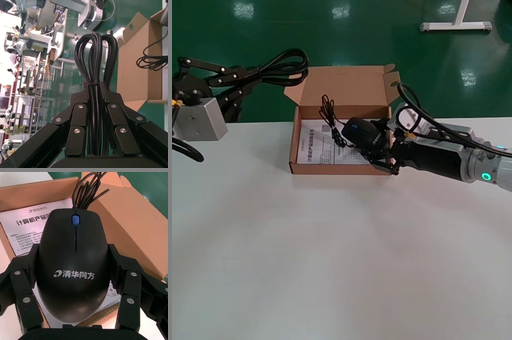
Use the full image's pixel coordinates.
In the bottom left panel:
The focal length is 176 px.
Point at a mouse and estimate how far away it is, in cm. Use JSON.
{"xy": [73, 263], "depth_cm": 12.4}
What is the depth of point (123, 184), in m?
0.436
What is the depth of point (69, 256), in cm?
12.6
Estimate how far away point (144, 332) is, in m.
0.249
